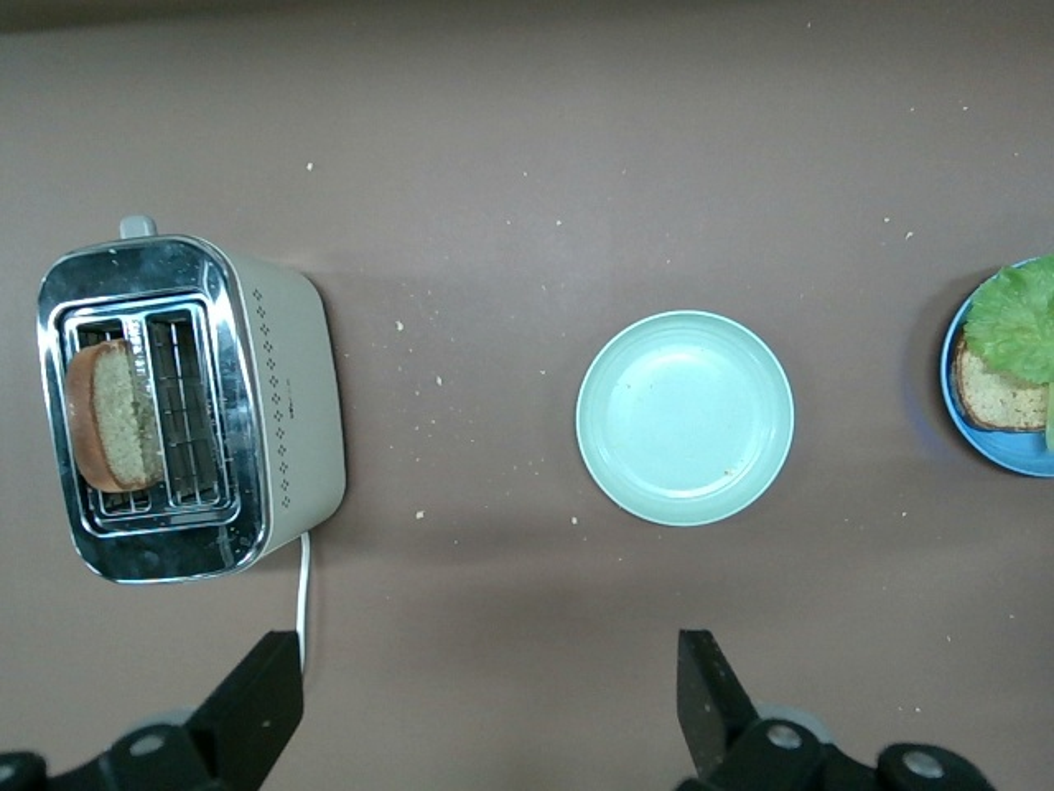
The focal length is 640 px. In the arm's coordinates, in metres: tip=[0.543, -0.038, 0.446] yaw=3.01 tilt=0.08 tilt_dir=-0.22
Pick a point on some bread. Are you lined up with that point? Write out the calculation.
Bread: pixel (111, 419)
Where the gripper would land: (558, 428)
Gap right in the picture ≈ -0.288 m
Gap up in the picture ≈ 0.036 m
Picture right, in the arm's axes = (cos(yaw), sin(yaw)) = (cos(3.01), sin(3.01)) = (-0.991, 0.131)
Picture up, in the arm's axes = (-sin(yaw), cos(yaw)) = (-0.131, -0.991)
Move = gap right × picture right + gap up × picture up = -0.288 × (-0.991, 0.131) + 0.036 × (-0.131, -0.991) = (0.281, -0.073) m
Goal = tip + move = (0.543, -0.038) + (0.281, -0.073) = (0.824, -0.111) m
Length of the move = √(0.281² + (-0.073)²) = 0.290 m
Lined up (within 0.02 m)? 0.290 ≥ 0.02, so no
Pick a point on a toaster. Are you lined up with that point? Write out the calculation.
Toaster: pixel (224, 333)
Where the gripper would land: (558, 428)
Gap right in the picture ≈ -0.223 m
Gap up in the picture ≈ 0.093 m
Picture right, in the arm's axes = (cos(yaw), sin(yaw)) = (cos(3.01), sin(3.01)) = (-0.991, 0.131)
Picture up, in the arm's axes = (-sin(yaw), cos(yaw)) = (-0.131, -0.991)
Move = gap right × picture right + gap up × picture up = -0.223 × (-0.991, 0.131) + 0.093 × (-0.131, -0.991) = (0.209, -0.121) m
Goal = tip + move = (0.543, -0.038) + (0.209, -0.121) = (0.752, -0.159) m
Length of the move = √(0.209² + (-0.121)²) = 0.241 m
Lined up (within 0.02 m)? 0.241 ≥ 0.02, so no
